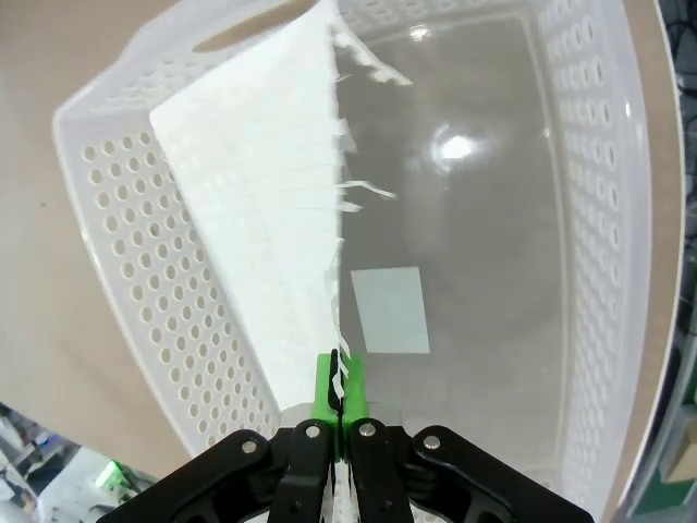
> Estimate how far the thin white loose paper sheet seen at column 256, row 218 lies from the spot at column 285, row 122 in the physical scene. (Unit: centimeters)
My estimate is 5.2 centimeters.
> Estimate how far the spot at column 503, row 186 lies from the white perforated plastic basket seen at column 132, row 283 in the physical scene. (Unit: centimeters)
My estimate is 17.5 centimeters.
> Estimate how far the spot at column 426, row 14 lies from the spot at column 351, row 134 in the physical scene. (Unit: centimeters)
My estimate is 6.3 centimeters.
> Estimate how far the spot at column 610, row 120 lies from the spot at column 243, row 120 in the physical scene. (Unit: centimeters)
My estimate is 15.5 centimeters.
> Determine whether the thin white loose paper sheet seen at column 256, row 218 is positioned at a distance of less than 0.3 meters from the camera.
yes
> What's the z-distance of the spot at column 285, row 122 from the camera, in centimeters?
Maybe 17.2 centimeters.
